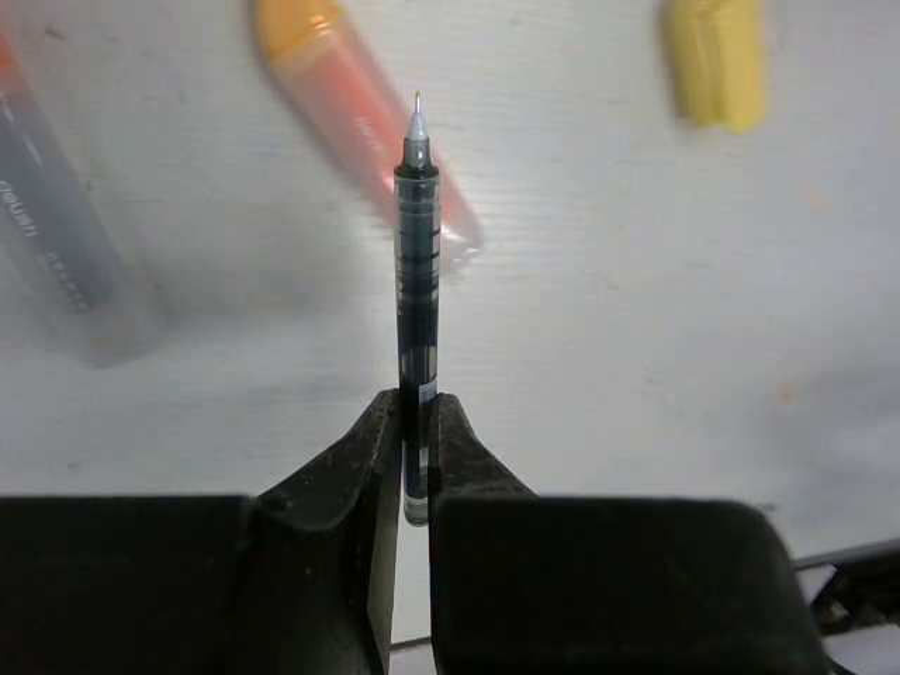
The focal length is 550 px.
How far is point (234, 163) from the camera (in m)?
0.16
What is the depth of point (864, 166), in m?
0.24
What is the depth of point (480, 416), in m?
0.23
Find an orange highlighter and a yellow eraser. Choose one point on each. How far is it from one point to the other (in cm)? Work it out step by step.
Orange highlighter: at (317, 55), depth ≈ 14.3 cm
Yellow eraser: at (713, 34), depth ≈ 17.1 cm
Gap across the image ≈ 12.0 cm
Depth gap = 17.1 - 14.3 = 2.8 cm
Straight-line distance = √(gap across the image² + depth gap²) = √(12.0² + 2.8²) = 12.3 cm
